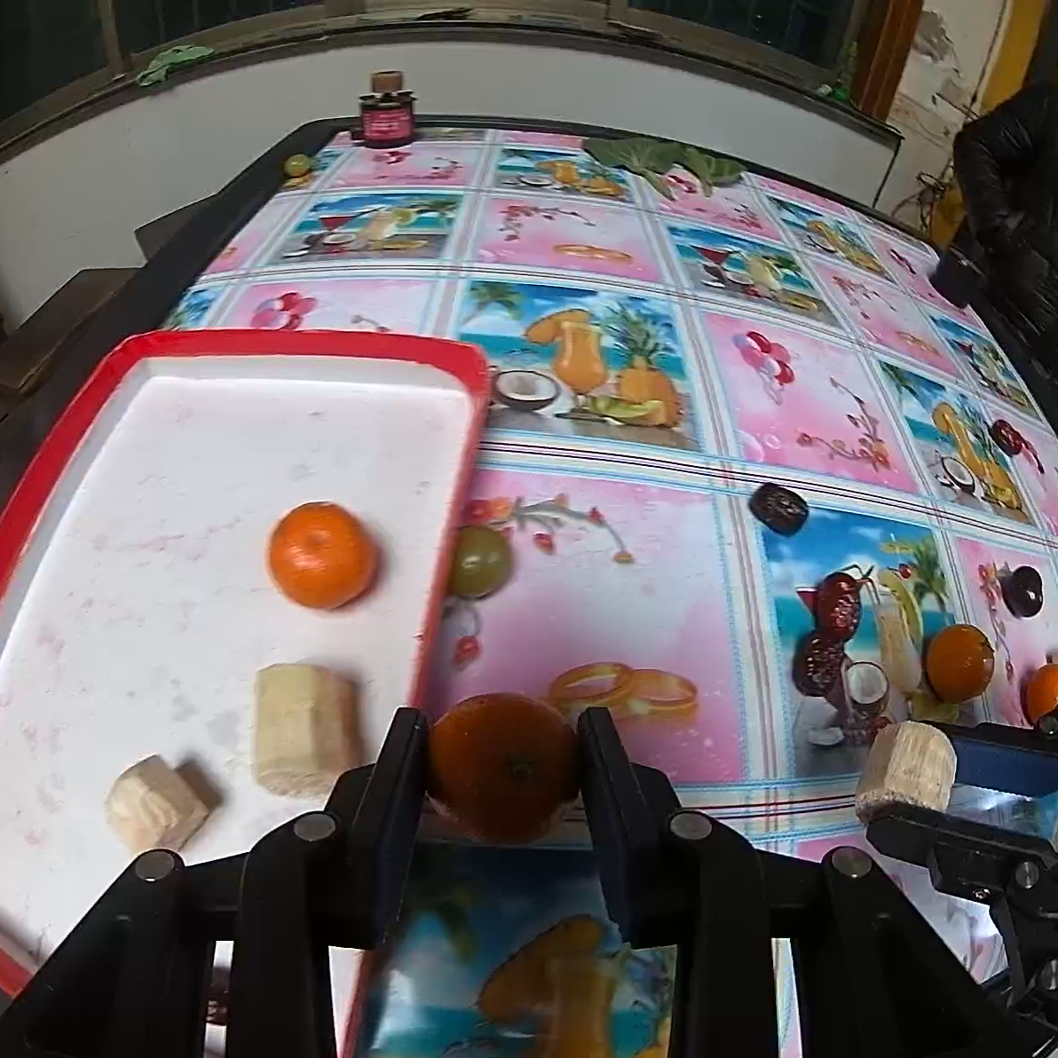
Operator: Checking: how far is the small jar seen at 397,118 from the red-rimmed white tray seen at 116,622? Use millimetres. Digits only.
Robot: 545
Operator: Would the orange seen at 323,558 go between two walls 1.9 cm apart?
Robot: No.
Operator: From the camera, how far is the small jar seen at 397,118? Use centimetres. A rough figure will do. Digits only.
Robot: 41
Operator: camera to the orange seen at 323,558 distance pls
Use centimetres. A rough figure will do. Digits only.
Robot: 17
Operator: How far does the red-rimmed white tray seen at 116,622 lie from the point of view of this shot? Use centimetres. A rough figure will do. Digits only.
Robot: 18
